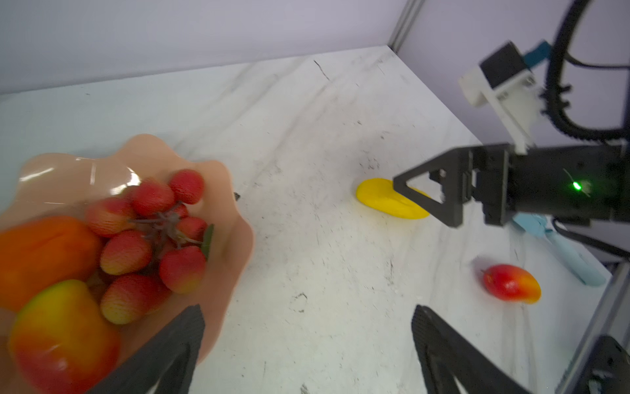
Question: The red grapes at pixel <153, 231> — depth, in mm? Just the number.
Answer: 215

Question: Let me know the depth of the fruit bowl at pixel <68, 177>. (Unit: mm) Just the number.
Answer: 240

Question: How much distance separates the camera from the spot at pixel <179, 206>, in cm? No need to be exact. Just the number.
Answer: 25

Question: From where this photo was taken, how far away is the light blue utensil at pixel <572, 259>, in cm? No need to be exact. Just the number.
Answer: 40

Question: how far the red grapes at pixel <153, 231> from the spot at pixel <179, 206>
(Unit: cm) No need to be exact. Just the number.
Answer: 4

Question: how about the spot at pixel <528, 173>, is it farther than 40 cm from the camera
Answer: No

